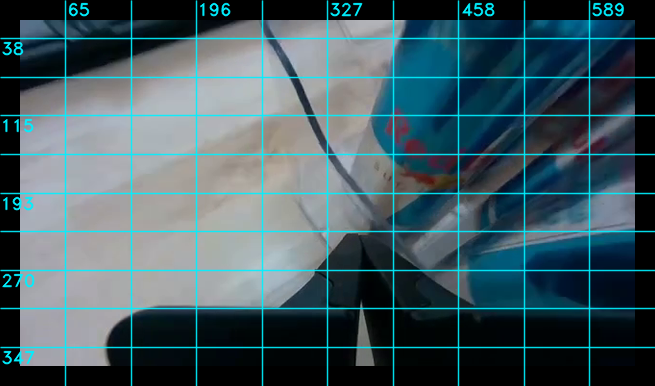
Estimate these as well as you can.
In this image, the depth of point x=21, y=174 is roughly 171 millimeters.
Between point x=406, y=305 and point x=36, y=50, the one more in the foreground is point x=406, y=305.
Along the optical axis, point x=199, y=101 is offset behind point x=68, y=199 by 42 millimeters.
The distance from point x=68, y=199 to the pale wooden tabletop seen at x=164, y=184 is 49 millimeters.
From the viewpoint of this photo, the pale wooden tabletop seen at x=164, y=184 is 180 millimeters away.
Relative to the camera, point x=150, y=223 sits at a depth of 169 millimeters.
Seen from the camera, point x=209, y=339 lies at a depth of 35 millimeters.
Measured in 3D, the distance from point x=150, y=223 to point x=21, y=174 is 78 millimeters.
